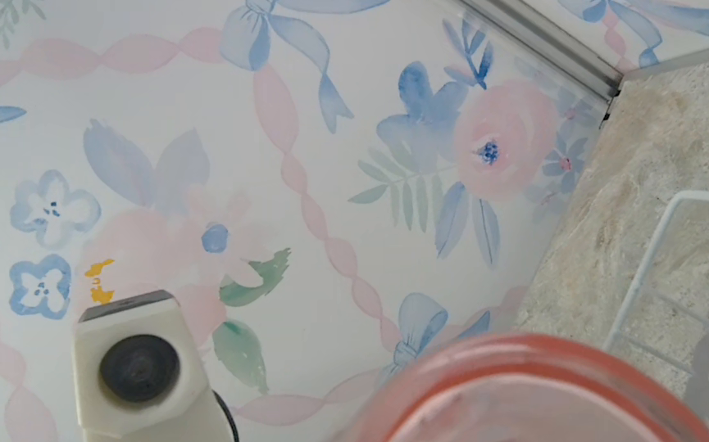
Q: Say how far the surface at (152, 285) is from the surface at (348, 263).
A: About 205 mm, straight-line.
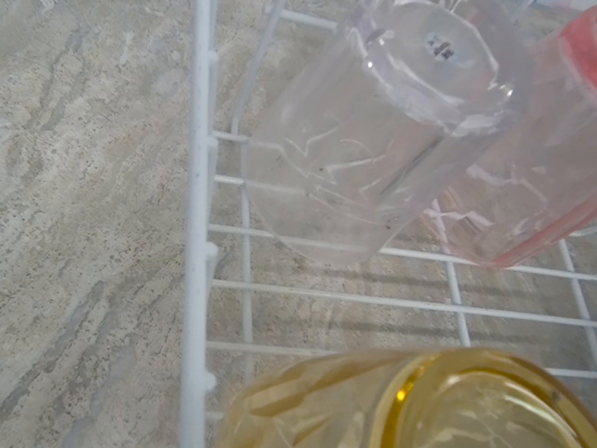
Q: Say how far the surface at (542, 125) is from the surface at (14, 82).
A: About 242 mm, straight-line.
